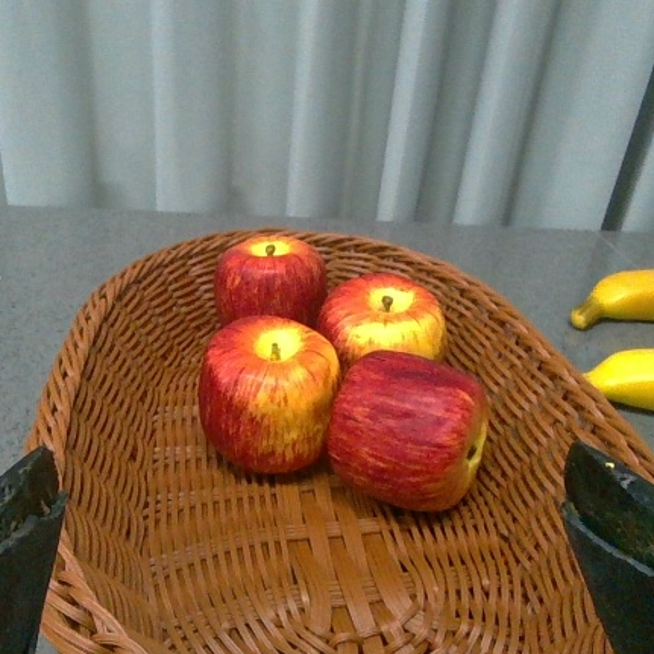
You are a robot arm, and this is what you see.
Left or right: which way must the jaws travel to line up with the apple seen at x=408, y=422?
right

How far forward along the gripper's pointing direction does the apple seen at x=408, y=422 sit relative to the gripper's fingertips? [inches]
4.4

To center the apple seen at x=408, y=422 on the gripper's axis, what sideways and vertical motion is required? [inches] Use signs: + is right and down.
(2.2, 3.4)

